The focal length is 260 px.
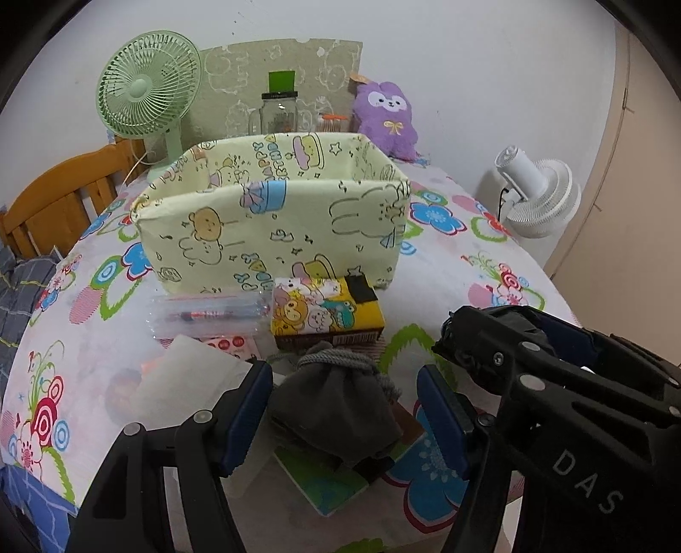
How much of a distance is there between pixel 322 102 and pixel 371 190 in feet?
1.77

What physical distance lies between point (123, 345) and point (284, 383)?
6.74 inches

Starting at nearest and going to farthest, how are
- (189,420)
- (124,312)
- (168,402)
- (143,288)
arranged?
(189,420) → (168,402) → (124,312) → (143,288)

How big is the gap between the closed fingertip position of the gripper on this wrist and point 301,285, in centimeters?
7.9

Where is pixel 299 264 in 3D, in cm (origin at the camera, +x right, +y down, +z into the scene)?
(-3.2, -2.4, 18.7)

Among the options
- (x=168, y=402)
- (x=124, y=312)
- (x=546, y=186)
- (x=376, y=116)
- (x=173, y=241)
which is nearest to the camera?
(x=168, y=402)

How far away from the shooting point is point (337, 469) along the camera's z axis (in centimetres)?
9.4

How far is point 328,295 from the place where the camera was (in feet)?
0.61

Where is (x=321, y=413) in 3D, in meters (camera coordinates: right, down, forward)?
(-0.009, 0.045, 0.095)

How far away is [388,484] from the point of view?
0.12 metres

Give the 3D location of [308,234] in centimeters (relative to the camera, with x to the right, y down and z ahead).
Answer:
(-2.2, -4.1, 16.7)

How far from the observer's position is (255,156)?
0.805ft

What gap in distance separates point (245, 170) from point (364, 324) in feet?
0.72

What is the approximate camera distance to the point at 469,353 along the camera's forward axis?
4.00 inches

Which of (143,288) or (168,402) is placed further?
(143,288)

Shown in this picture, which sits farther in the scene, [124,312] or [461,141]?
[461,141]

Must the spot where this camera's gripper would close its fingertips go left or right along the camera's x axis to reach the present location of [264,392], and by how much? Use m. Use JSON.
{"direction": "left", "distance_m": 0.032}

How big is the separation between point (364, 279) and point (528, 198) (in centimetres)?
69.7

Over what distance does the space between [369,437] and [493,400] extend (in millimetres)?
120

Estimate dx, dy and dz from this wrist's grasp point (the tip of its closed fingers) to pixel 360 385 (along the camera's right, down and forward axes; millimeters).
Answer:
(8, 4, -20)

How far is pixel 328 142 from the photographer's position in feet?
0.82

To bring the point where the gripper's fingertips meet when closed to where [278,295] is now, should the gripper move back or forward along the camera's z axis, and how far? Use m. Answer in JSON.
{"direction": "forward", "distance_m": 0.048}

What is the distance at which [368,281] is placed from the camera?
21.1cm

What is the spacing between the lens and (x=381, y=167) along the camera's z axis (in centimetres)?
19.2

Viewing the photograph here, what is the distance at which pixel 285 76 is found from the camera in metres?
0.35

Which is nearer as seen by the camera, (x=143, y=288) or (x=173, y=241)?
(x=173, y=241)

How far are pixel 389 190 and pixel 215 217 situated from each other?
0.11 metres
